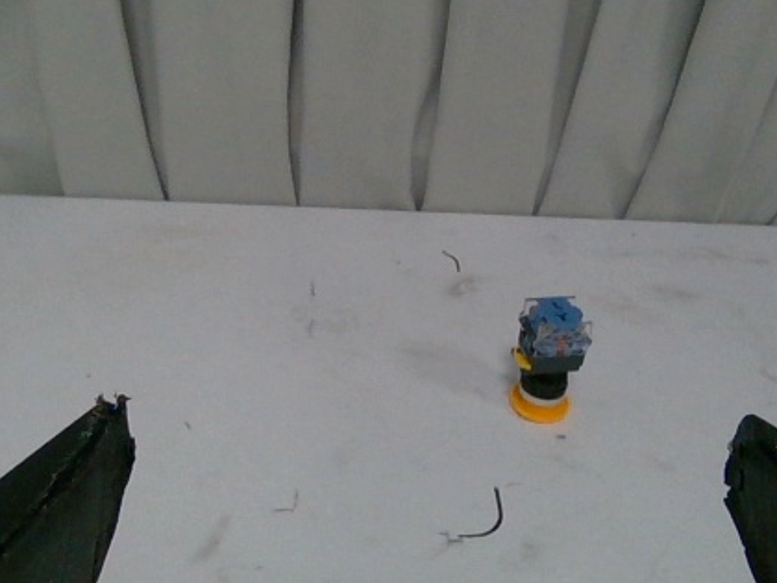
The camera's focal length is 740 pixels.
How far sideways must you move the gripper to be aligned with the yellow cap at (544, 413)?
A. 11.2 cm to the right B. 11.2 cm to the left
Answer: A
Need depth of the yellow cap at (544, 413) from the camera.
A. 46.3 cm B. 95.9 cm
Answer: A
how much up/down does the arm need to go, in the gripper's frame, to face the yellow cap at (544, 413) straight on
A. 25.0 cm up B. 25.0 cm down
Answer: B
